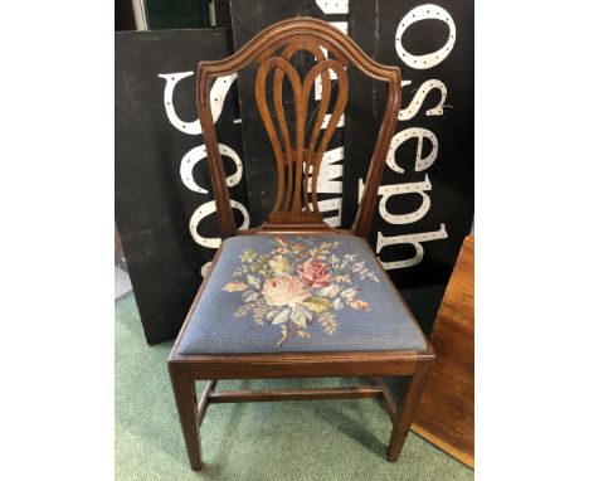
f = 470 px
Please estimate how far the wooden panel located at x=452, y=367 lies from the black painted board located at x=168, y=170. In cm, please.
88.0 cm
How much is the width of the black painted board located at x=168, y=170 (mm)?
338 mm
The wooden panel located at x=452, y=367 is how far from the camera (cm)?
111.9 cm
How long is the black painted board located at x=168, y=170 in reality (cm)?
82.4 cm
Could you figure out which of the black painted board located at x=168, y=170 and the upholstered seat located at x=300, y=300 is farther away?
the black painted board
